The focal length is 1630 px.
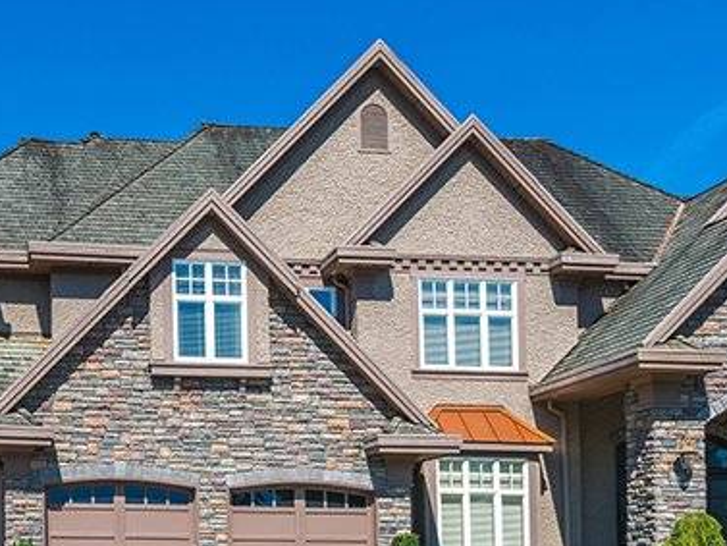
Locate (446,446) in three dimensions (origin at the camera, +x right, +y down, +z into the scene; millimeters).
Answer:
(1301, 2723, 25527)

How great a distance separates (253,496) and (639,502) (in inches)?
241

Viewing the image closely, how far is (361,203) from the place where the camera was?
3028 cm

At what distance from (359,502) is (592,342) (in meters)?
5.24

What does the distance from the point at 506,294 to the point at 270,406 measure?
19.4 feet

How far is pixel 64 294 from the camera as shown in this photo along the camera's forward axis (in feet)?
94.8

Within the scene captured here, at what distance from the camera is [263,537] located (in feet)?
85.2

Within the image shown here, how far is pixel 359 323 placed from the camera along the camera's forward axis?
95.4 ft

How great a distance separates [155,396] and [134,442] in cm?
80

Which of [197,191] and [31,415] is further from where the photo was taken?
[197,191]

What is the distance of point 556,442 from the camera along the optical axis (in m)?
29.3

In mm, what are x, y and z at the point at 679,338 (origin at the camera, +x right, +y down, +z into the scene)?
(4968, 1031, 25636)

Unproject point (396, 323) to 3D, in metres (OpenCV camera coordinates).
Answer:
(0.59, 0.90, 29.23)

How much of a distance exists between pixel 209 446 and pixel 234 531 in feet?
4.65

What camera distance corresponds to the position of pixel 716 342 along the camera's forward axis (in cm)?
2576

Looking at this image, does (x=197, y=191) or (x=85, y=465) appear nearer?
(x=85, y=465)

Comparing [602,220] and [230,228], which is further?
[602,220]

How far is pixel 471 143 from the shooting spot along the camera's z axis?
29.9 metres

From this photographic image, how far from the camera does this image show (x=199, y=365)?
2570cm

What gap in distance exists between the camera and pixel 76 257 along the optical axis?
1119 inches

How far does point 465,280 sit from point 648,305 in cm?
367
